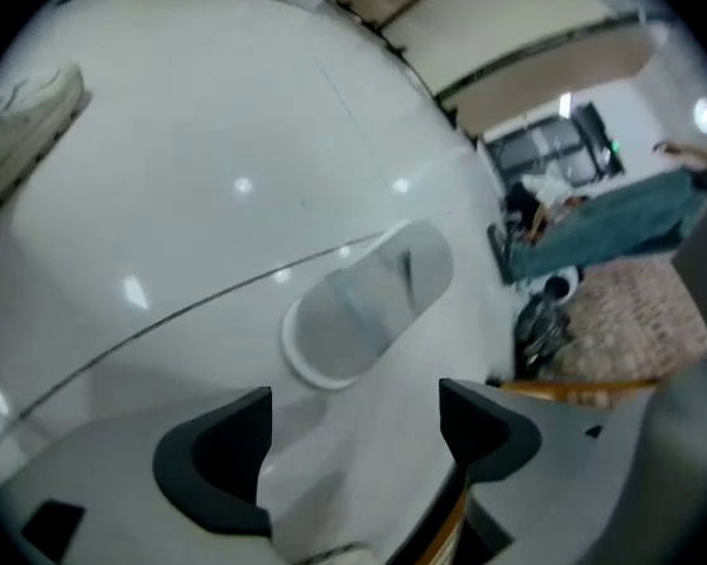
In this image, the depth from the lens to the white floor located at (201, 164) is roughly 0.144 m.
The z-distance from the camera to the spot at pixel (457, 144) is 0.854 m.
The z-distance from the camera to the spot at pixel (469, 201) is 0.634 m.
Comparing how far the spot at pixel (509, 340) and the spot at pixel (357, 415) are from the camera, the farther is the spot at pixel (509, 340).
